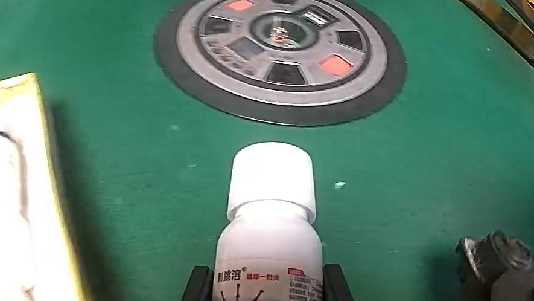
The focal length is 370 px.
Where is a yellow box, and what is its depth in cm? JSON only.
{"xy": [38, 121], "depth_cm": 20.0}
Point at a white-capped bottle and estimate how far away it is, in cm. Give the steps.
Position in the image: (264, 266)
Opposite edges: (214, 269), (322, 271)
Size in pixels = √((322 - 214)² + (271 - 269)²) = 108 px
Physical size ≈ 3.1 cm
Distance from the camera = focal length × physical size / size in pixels = 370 × 3.1 / 108 = 10.6 cm
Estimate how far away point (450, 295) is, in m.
0.195
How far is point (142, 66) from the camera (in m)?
0.280
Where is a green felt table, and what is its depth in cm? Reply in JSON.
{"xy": [102, 35], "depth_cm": 30.3}
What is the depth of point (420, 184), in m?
0.238
